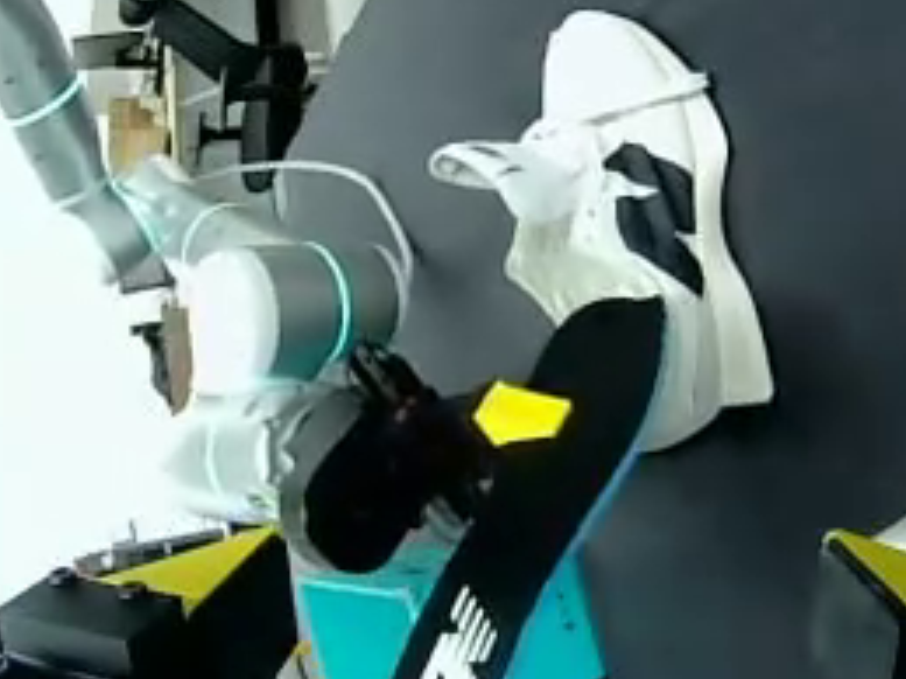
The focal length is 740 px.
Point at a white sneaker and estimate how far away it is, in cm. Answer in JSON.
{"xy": [613, 187], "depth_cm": 42.2}
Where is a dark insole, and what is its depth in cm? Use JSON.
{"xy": [606, 355], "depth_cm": 36.4}
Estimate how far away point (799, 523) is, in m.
0.412
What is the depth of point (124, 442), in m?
2.792
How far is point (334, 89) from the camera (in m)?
1.003
